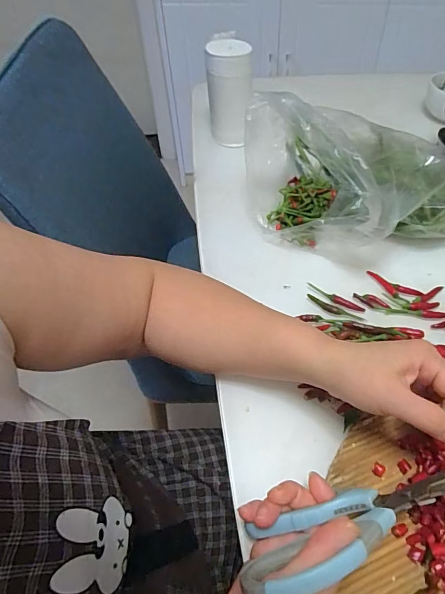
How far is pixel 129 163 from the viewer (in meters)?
0.767

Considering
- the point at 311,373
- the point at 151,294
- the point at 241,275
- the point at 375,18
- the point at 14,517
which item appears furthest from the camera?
the point at 375,18

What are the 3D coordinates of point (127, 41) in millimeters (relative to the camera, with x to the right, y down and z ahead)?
(-346, -984, 1751)

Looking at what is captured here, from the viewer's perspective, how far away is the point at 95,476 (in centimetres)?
31.5

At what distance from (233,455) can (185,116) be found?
5.310ft

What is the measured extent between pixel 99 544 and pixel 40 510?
0.189 ft

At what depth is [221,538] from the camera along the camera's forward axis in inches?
20.19

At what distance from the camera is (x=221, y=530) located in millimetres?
517

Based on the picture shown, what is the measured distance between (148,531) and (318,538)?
24.0 centimetres

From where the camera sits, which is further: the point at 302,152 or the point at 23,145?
the point at 302,152

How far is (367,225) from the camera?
43.3 cm

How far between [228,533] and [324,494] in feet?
0.951

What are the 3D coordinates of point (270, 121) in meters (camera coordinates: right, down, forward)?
(0.065, -0.213, 0.519)

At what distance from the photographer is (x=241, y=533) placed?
31.1 cm

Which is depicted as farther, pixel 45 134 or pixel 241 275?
pixel 45 134

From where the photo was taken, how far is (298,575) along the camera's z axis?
207mm

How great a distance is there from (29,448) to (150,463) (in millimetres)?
285

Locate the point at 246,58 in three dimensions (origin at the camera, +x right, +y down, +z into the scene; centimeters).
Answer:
(4.2, -33.6, 61.4)

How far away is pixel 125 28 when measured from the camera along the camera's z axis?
67.70 inches

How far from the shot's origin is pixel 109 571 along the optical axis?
291 millimetres

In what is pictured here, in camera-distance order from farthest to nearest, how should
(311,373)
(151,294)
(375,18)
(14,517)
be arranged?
(375,18)
(151,294)
(311,373)
(14,517)

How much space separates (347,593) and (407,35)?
1.833 meters
